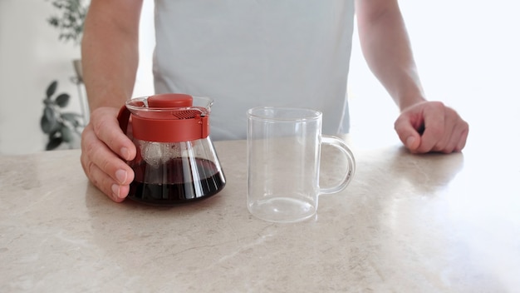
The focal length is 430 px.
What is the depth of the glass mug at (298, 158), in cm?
60.5
